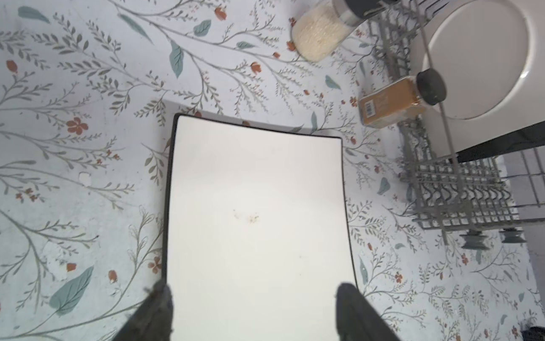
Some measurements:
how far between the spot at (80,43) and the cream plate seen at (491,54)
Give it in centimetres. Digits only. 48.7
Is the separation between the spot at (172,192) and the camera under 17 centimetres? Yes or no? No
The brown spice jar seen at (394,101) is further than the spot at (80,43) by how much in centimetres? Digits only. 14.9
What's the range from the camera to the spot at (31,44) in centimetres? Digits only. 21.8
